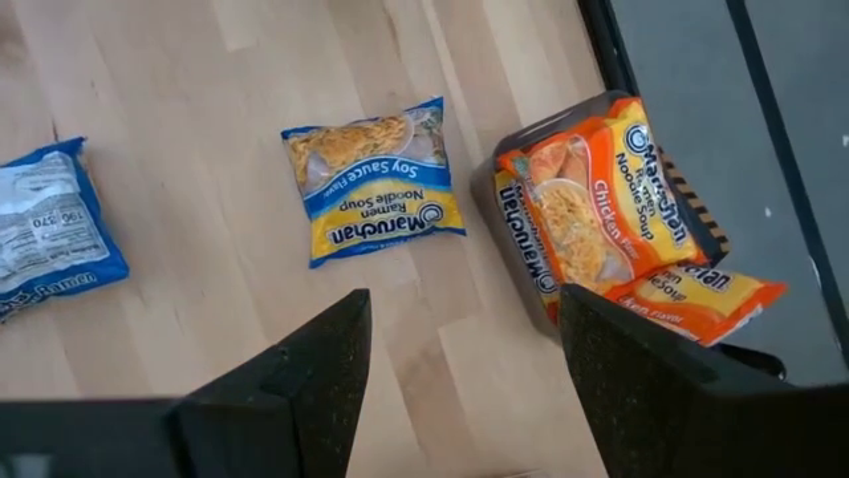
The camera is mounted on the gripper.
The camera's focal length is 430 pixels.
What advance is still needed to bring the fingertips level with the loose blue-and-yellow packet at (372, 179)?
Still 24.0 cm.
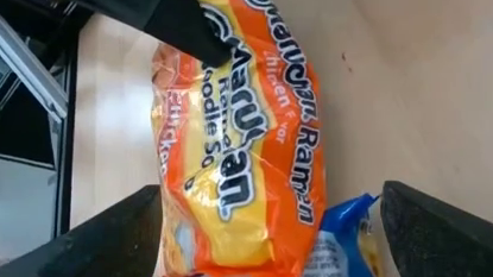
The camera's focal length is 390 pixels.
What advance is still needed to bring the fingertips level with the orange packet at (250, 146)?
Still 2.9 cm.
